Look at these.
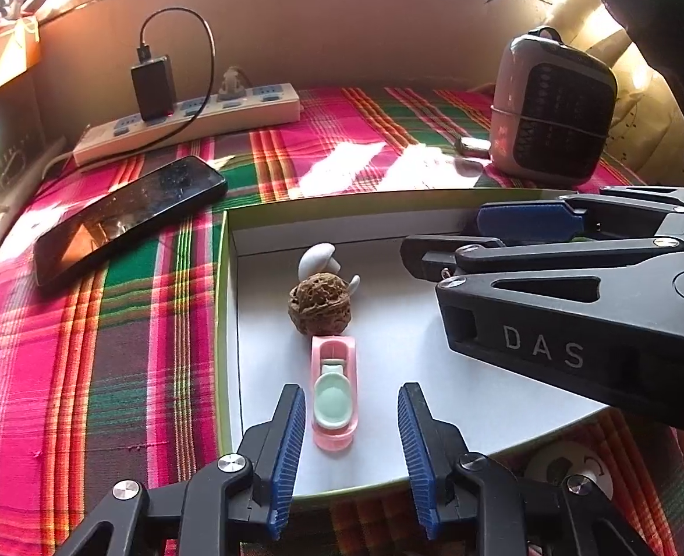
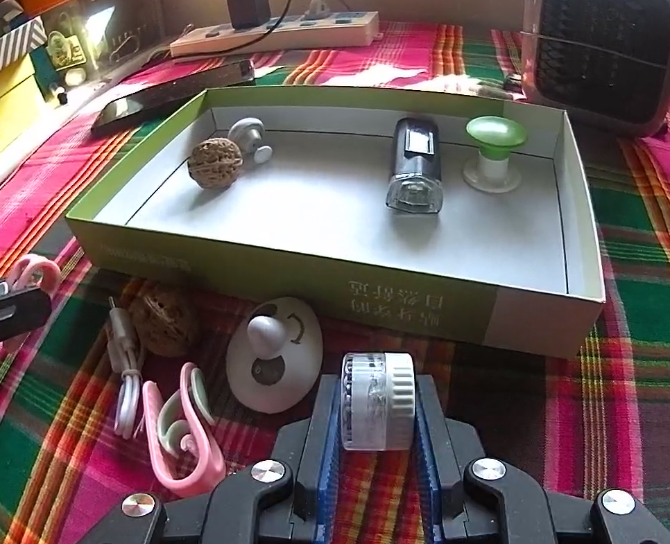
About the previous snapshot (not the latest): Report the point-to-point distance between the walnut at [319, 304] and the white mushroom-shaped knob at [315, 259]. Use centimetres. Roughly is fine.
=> 3 cm.
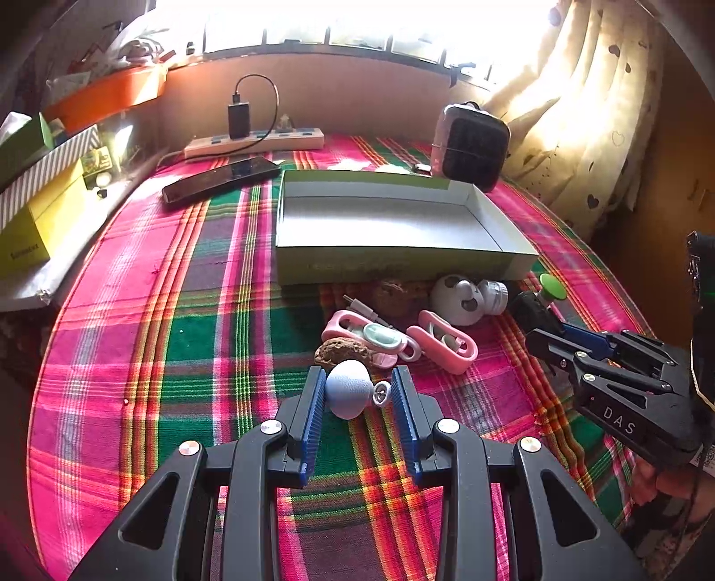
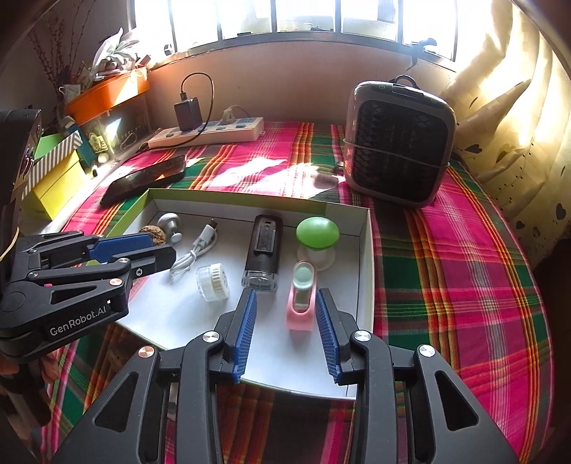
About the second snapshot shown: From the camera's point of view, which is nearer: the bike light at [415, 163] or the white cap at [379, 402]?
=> The white cap.
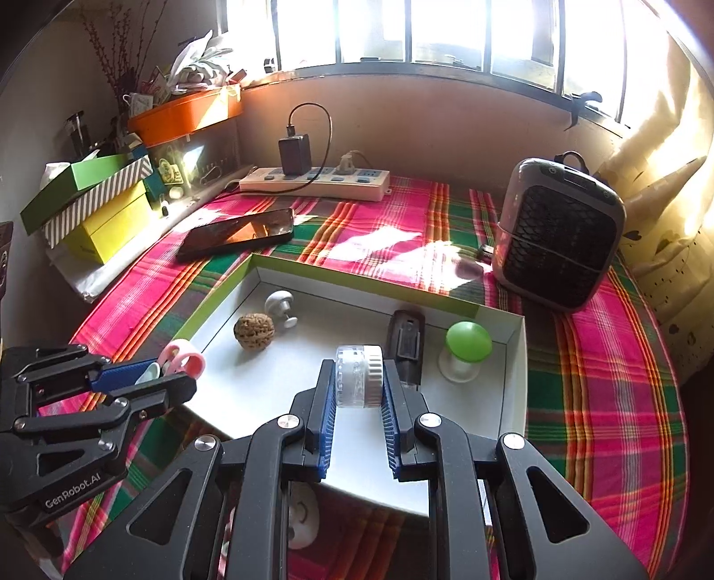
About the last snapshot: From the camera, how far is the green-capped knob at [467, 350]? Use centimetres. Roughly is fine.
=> 17 cm.
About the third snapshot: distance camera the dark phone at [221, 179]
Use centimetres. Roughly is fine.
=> 30 cm.
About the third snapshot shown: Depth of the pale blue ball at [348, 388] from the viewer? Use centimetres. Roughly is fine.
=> 11 cm.
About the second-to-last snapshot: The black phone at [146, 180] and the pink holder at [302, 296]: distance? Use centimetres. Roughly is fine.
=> 29 cm.
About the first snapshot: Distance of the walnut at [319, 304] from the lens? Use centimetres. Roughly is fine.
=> 15 cm.
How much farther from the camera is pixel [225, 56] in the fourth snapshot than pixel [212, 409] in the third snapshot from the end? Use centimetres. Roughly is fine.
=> 24 cm.
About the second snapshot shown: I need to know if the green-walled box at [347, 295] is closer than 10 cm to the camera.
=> No.
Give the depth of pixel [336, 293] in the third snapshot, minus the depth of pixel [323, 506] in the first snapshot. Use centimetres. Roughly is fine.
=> 9 cm.
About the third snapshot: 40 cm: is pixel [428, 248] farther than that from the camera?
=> No.
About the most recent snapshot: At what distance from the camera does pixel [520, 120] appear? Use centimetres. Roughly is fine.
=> 33 cm.
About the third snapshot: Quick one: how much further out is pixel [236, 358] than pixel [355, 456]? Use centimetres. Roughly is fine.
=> 3 cm.
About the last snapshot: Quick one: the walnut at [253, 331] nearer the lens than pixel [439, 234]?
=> Yes.
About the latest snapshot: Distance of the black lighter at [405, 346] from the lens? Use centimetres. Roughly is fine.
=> 18 cm.
